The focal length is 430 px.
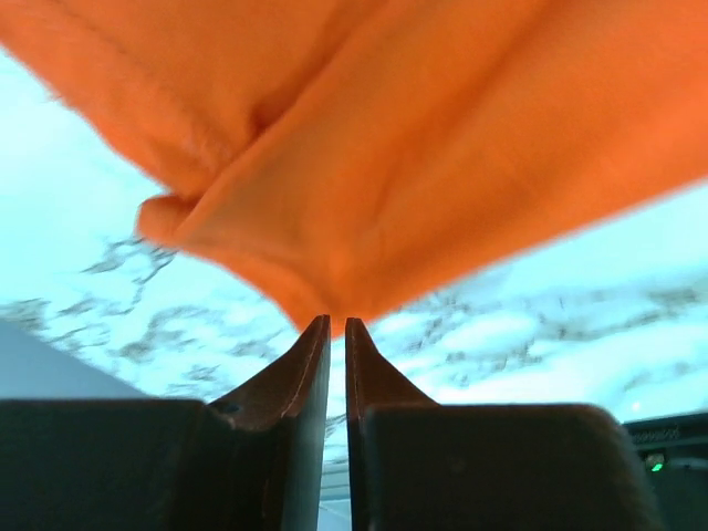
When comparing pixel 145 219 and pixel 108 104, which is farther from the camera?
pixel 145 219

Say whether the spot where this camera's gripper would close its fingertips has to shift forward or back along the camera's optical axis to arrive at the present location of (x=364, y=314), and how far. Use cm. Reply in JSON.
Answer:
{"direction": "forward", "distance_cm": 2.0}

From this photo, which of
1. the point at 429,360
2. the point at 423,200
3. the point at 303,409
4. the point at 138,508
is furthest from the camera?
the point at 429,360

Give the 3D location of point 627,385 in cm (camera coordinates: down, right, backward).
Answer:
(5.5, 12.9, -20.5)

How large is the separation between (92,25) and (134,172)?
0.05 meters

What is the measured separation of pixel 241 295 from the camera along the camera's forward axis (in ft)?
0.61

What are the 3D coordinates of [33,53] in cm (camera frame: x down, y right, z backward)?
(-5.4, -8.1, -10.7)

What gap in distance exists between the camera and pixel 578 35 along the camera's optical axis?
3.86 inches

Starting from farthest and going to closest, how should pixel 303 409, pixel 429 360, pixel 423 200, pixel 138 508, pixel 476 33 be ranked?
pixel 429 360 > pixel 423 200 > pixel 476 33 > pixel 303 409 > pixel 138 508

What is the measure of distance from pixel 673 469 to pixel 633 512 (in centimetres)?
26.4

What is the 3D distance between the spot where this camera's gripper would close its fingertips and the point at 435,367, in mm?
82

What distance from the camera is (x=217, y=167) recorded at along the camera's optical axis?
0.12m

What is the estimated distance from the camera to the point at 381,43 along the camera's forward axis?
10.3cm

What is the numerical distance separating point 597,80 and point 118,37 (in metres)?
0.12

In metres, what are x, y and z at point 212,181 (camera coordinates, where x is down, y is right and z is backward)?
(-0.026, -0.042, -0.127)

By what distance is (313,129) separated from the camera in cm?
11.8

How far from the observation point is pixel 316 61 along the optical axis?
10.7cm

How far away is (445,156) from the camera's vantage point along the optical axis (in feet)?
0.41

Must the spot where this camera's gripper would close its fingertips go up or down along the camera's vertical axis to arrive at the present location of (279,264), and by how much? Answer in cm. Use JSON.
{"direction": "up", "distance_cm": 2.1}

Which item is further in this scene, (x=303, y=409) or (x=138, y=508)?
(x=303, y=409)

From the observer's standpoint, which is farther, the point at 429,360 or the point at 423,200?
the point at 429,360

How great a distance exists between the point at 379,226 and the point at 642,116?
78 millimetres

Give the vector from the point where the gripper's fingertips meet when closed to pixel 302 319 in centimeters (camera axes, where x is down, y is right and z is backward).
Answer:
(0.1, -1.6, -2.7)

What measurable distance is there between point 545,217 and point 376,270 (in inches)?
2.28

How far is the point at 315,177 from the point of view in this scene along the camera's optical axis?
0.13 metres

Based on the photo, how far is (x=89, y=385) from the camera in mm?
269

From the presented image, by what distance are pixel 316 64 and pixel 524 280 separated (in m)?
0.10
